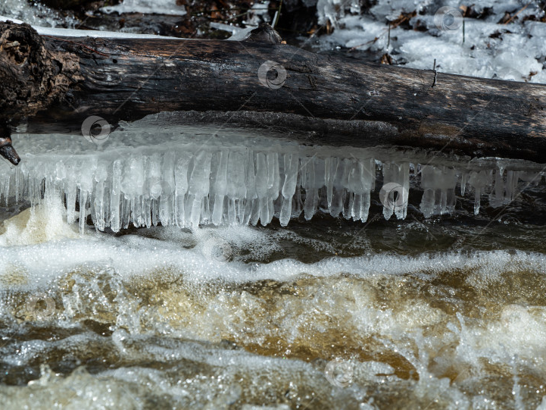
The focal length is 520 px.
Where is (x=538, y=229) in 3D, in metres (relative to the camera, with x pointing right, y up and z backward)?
(1.84, -0.17, -3.67)

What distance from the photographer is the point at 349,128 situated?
9.47 feet

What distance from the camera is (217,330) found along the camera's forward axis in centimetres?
262

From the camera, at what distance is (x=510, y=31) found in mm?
5052

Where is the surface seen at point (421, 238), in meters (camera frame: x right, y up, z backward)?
(1.00, -0.22, -3.56)

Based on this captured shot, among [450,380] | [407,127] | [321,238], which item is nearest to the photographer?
[450,380]

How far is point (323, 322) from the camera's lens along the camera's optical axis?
8.93 ft

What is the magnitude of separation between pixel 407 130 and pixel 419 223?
3.13 ft

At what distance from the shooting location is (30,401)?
84.3 inches

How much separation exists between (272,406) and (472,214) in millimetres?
2146

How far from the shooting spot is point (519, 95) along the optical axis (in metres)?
3.05

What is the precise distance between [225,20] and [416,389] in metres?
3.85

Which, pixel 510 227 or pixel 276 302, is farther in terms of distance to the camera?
pixel 510 227

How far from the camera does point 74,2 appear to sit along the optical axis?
4.62 m

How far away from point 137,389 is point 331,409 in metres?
0.84

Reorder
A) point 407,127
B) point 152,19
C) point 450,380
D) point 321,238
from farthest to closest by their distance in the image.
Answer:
point 152,19 → point 321,238 → point 407,127 → point 450,380

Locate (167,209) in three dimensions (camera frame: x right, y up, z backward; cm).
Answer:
(-64, -3, -318)

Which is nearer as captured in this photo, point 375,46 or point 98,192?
point 98,192

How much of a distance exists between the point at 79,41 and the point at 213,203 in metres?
1.21

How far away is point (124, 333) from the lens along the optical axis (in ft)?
8.36

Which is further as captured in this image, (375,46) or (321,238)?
(375,46)

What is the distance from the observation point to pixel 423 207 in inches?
139

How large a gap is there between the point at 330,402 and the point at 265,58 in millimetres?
1747
